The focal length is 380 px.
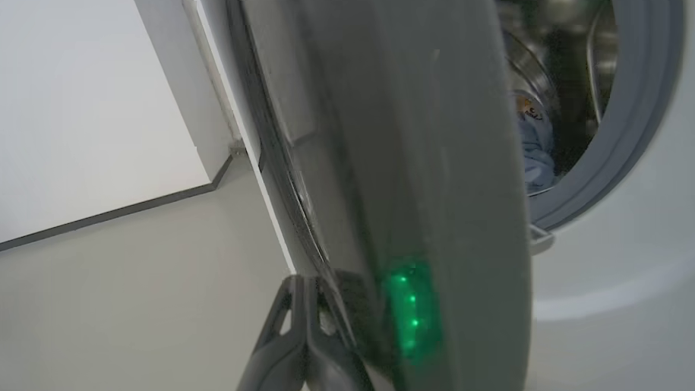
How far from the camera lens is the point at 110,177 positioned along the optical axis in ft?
4.874

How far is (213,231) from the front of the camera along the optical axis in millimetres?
1195

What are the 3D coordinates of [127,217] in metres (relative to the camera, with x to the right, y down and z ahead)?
(-0.977, 0.095, 1.533)

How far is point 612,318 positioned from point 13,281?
67.61 inches

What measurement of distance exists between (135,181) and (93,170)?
0.181m

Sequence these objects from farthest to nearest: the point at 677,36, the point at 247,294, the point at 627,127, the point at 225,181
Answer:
the point at 225,181, the point at 247,294, the point at 627,127, the point at 677,36

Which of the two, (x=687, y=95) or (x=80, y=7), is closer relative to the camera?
(x=687, y=95)

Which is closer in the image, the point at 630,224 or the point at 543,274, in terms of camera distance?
the point at 630,224

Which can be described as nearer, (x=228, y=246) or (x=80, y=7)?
(x=228, y=246)

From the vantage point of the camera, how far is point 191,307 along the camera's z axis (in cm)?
82.8

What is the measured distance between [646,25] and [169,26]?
164.8cm

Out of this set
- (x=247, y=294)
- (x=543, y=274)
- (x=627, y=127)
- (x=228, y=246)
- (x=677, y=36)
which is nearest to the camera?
(x=677, y=36)

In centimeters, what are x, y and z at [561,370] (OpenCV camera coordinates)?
(19.5, 16.1, 35.3)

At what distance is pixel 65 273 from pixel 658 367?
4.894 feet

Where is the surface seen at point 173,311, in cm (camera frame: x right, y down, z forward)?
(-41.9, 28.2, 83.1)

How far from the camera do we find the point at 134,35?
1.302 meters

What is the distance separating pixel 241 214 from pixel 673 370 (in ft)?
3.808

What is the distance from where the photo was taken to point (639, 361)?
11.84 inches

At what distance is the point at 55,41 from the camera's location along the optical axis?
1.250m

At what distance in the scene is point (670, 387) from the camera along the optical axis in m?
0.294

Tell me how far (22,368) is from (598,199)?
44.09 inches

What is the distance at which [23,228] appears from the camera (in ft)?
4.885

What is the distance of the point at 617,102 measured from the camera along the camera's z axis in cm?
25.1
